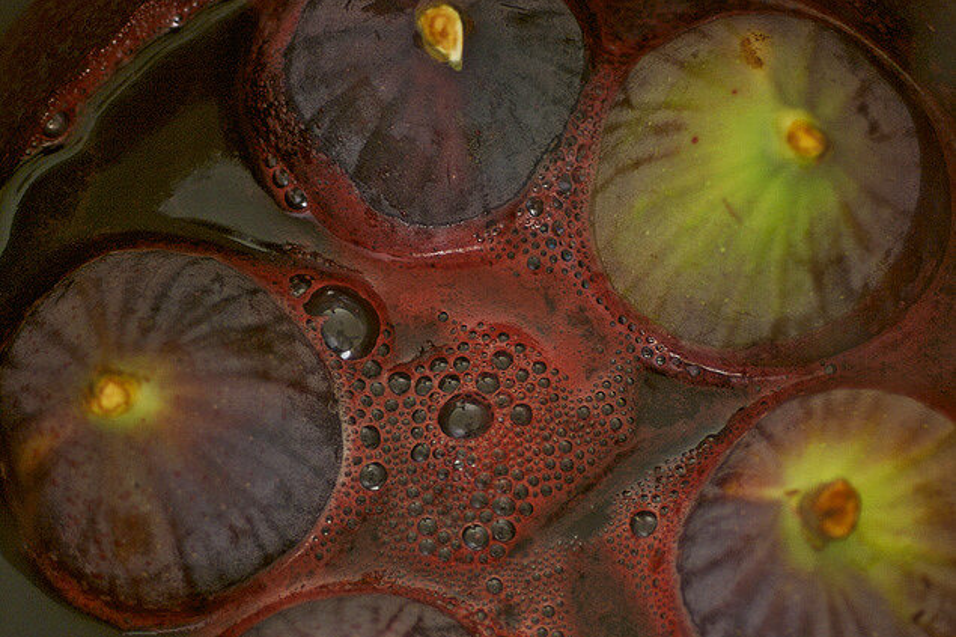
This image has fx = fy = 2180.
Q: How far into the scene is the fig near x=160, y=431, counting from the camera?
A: 26.2 cm from the camera.
